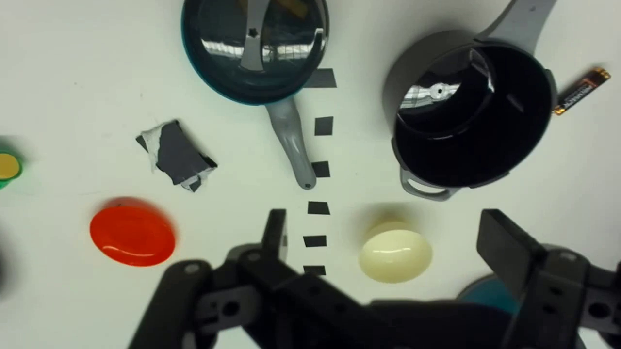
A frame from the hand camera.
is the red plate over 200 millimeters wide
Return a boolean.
false
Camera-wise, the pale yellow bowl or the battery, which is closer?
Pretty sure it's the battery.
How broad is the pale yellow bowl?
Something like 76 millimeters.
